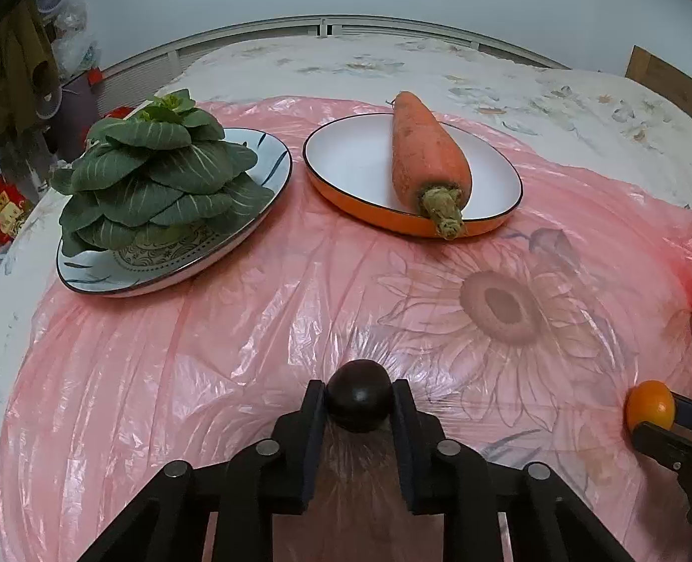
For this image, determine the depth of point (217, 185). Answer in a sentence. The photo places point (217, 185) at a depth of 15.1 centimeters.
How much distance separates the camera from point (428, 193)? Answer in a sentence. The distance between the lens and point (428, 193) is 16.0 centimeters.
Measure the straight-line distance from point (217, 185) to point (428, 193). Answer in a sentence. Measured in 3D, the distance from point (217, 185) to point (428, 193) is 11.5 centimeters.
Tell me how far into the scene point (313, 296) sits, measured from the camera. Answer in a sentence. The distance between the lens and point (313, 296) is 14.9 centimeters.
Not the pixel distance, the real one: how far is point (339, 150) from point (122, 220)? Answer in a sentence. The 3D distance between point (339, 150) and point (122, 220) comes to 16.3 centimeters.
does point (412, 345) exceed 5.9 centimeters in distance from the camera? yep
